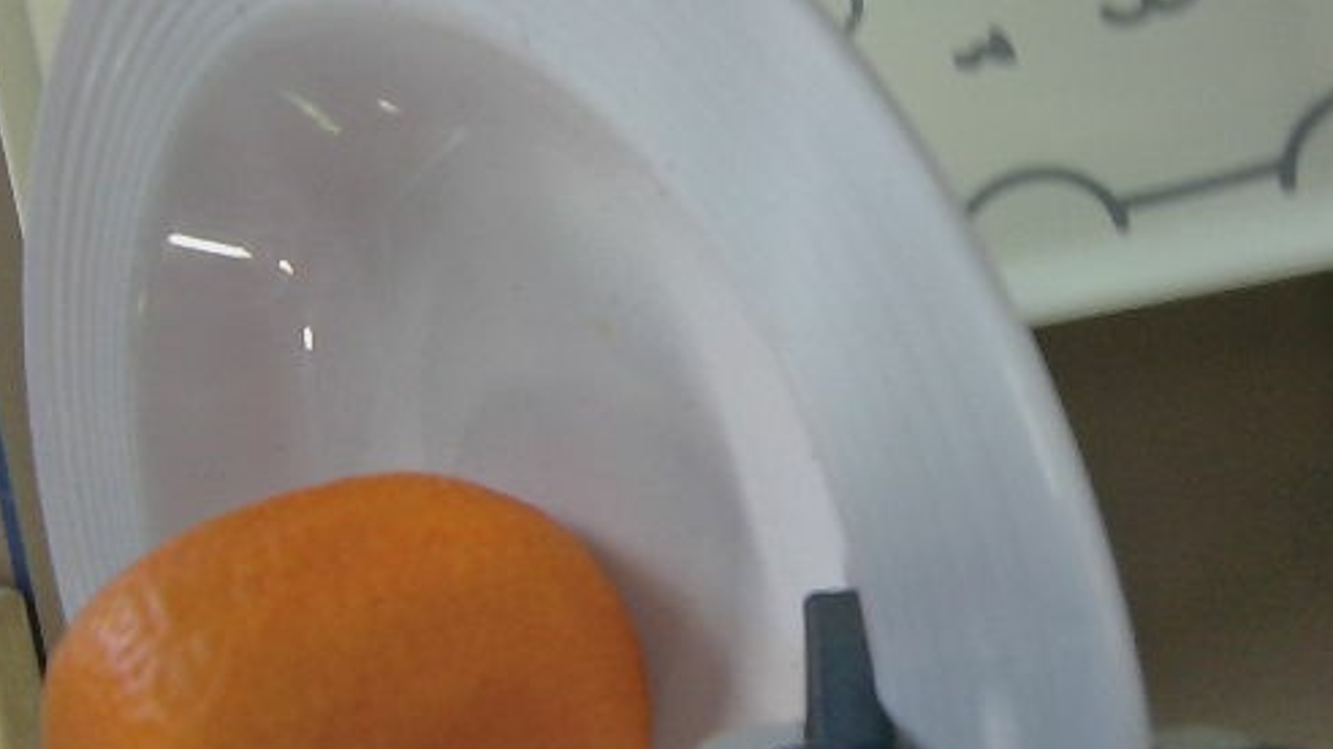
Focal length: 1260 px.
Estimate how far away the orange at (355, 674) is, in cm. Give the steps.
Actual span ≈ 6.9 cm
Edges: (46, 713), (633, 640)
Apparent span = sqrt((633 - 46)^2 + (713 - 640)^2) = 592 px
Depth = focal length * actual span / apparent span = 1260 * 6.9 / 592 = 14.7 cm
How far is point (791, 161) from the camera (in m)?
0.119
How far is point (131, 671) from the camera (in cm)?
13.8
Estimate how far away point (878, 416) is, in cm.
11.9
